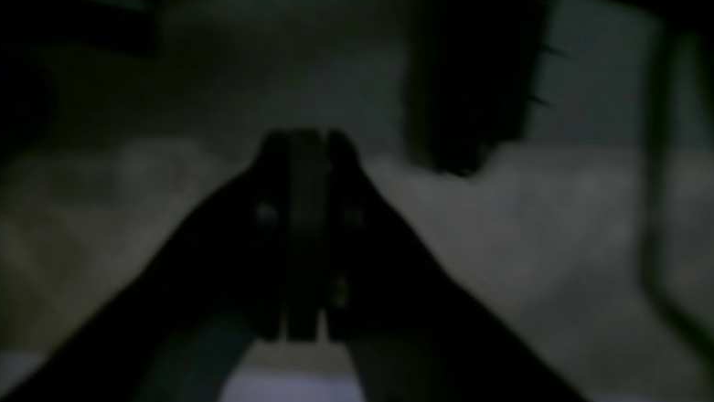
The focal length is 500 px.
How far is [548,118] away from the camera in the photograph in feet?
2.381

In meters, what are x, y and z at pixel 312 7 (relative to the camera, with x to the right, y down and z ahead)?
(-0.059, -0.249, 0.634)

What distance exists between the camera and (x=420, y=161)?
2.502 feet

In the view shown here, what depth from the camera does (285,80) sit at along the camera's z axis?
68.9 centimetres

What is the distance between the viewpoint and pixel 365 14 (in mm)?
639

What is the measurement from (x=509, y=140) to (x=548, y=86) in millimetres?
85

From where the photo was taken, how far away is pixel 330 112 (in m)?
0.717

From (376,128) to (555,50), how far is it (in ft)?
0.820

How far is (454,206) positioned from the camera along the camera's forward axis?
80.9 cm

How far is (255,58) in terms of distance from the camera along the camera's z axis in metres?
0.670

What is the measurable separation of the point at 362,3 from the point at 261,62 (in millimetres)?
157

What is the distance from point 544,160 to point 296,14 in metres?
0.414

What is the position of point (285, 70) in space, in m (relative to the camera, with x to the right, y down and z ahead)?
(-0.101, -0.181, 0.681)

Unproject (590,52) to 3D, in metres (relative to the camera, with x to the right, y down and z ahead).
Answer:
(0.294, -0.191, 0.672)

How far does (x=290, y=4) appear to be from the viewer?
2.069 ft

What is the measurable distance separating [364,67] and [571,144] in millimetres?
320

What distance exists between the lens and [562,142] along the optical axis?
748 mm
